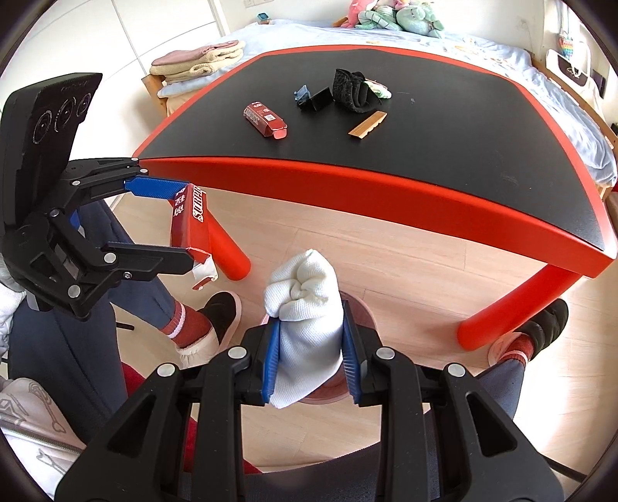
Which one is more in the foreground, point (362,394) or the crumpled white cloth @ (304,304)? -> point (362,394)
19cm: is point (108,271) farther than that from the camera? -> no
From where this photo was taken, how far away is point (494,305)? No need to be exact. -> 36cm
